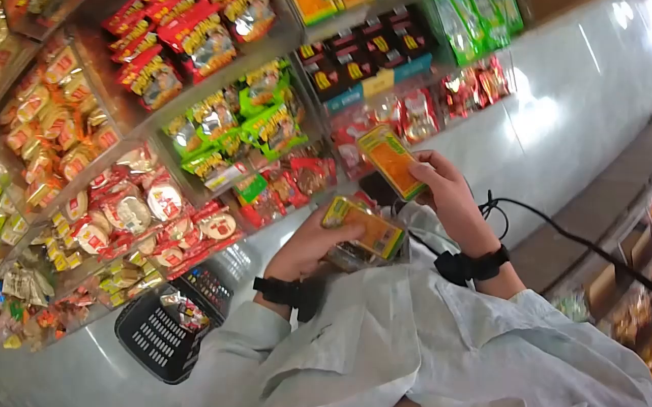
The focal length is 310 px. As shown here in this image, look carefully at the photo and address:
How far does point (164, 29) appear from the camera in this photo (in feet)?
1.321

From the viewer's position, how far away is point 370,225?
1.500ft

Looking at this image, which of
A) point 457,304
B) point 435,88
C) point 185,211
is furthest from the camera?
point 435,88

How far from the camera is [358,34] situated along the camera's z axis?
1.935 feet

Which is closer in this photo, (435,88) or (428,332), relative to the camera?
(428,332)

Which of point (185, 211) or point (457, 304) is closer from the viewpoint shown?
point (457, 304)

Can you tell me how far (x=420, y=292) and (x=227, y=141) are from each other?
0.455 m

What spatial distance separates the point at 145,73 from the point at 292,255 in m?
0.366

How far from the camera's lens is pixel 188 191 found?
595 mm

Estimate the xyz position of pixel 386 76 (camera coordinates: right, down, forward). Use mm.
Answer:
(128, -271, 622)

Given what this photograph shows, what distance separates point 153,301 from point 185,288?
52.3 cm

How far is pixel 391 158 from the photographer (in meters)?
0.444

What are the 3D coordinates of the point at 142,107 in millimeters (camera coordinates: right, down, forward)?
(-314, -156, 445)

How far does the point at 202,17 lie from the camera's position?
0.387 m

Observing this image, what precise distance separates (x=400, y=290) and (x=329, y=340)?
4.41 inches

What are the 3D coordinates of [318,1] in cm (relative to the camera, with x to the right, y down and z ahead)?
(-1.5, -27.6, 36.5)

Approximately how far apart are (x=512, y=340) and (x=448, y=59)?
588 mm

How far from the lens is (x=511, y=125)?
1431 mm

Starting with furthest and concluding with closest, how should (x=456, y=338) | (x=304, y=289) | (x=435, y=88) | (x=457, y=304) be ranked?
(x=435, y=88)
(x=304, y=289)
(x=457, y=304)
(x=456, y=338)

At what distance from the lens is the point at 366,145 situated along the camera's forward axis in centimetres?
45.0

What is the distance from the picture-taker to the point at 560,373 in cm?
17.7

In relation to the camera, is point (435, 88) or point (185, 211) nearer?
point (185, 211)

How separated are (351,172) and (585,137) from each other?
167.9cm
